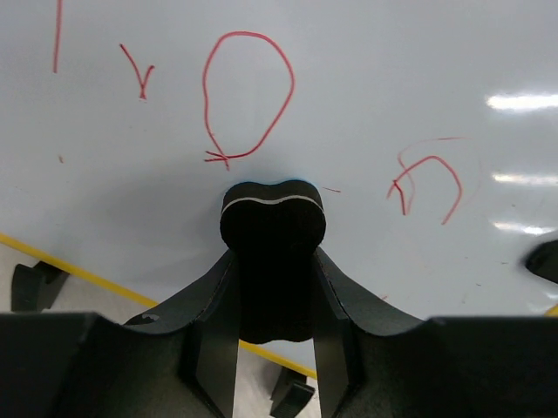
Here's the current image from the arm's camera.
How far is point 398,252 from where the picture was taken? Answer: 14.3 cm
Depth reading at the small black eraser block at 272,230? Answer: 12.5 cm
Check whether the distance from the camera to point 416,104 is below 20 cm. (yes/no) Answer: yes
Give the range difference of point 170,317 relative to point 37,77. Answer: -5.4 cm
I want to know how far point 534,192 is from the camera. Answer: 12.3 cm
